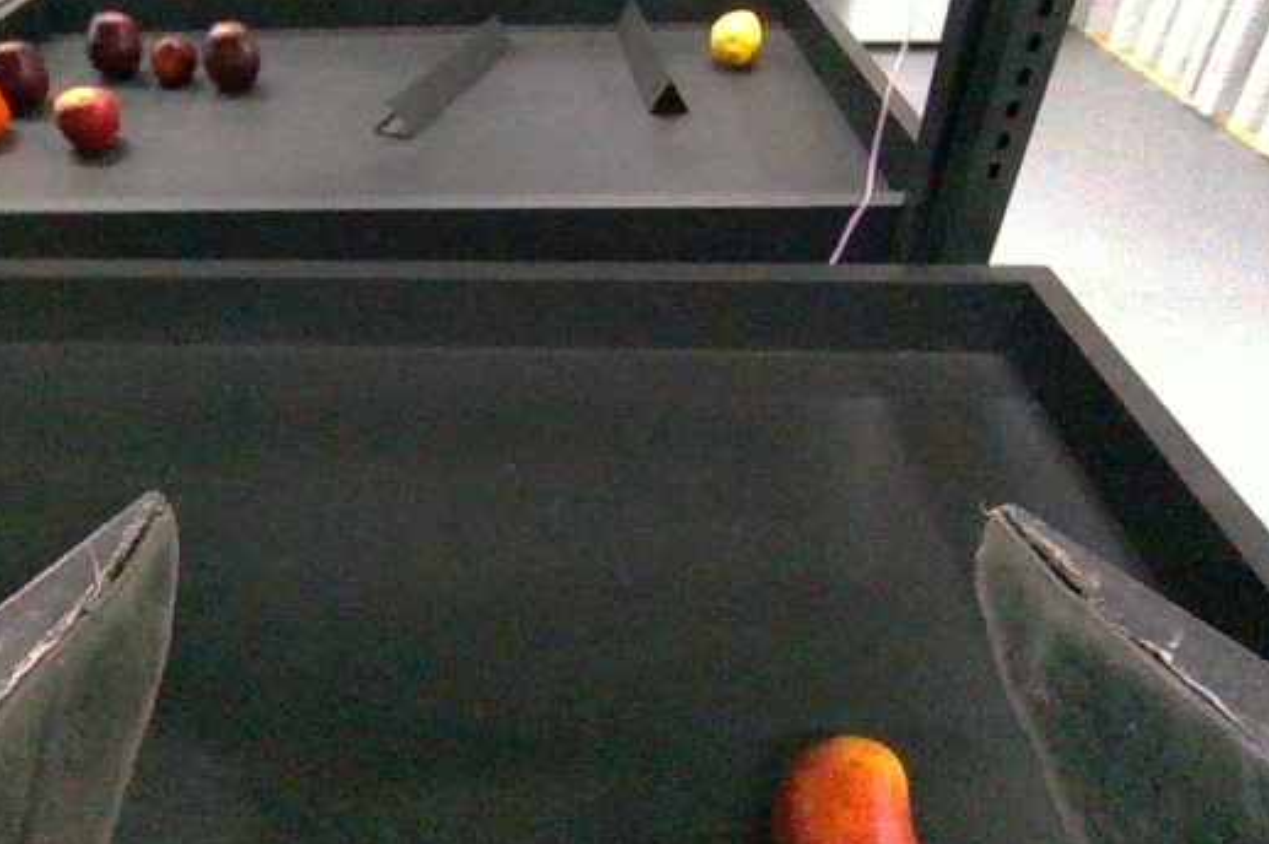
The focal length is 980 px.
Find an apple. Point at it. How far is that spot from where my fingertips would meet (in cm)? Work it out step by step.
Where the fingertips would meet: pixel (573, 538), depth ~ 10.0 cm
Apple: pixel (850, 820), depth ~ 42.2 cm
Forward = object depth - fingertip depth = 42.2 - 10.0 = 32.2 cm
Right of the fingertips ~ 14.6 cm
Down from the fingertips ~ 19.6 cm
Straight-line distance = sqrt(forward**2 + right**2 + down**2) = sqrt(32.2**2 + 14.6**2 + 19.6**2) = 40.4 cm
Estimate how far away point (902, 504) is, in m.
0.64
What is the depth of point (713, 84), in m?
1.25
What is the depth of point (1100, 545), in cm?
60.7
